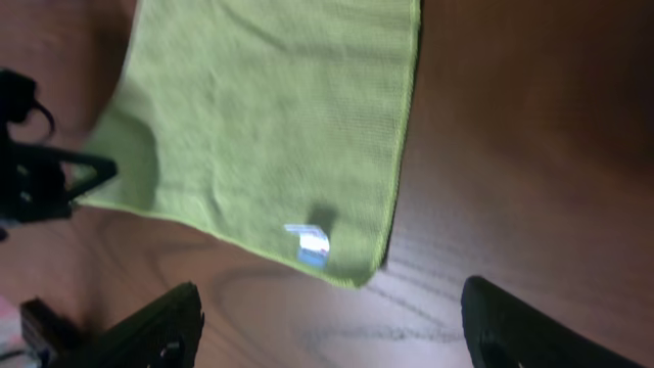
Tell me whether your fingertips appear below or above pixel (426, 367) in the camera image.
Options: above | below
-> above
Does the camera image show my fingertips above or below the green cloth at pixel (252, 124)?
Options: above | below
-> below
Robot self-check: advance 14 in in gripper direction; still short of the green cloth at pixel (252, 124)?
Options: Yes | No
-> No
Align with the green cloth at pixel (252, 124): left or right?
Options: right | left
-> left
